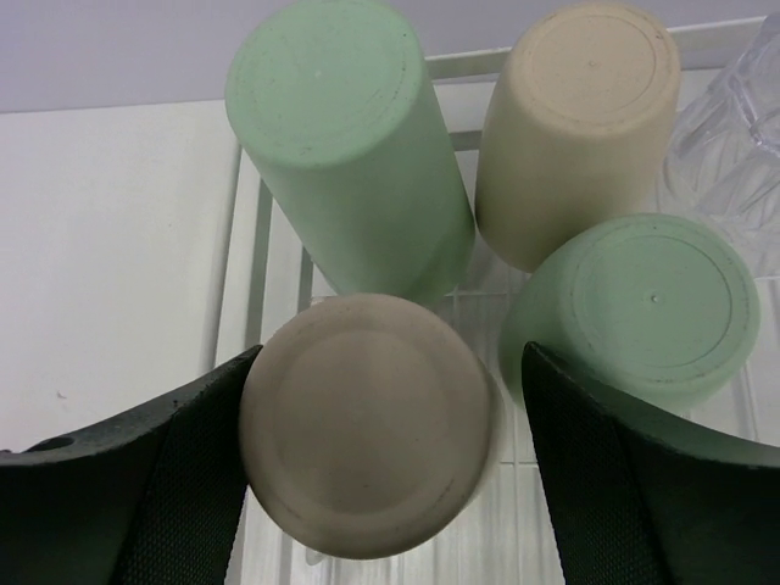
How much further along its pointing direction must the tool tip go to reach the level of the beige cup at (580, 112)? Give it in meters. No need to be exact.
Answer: 0.06 m
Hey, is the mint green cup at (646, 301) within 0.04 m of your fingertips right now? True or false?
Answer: false
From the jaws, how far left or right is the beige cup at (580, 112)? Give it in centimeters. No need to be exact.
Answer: 6 cm to the right
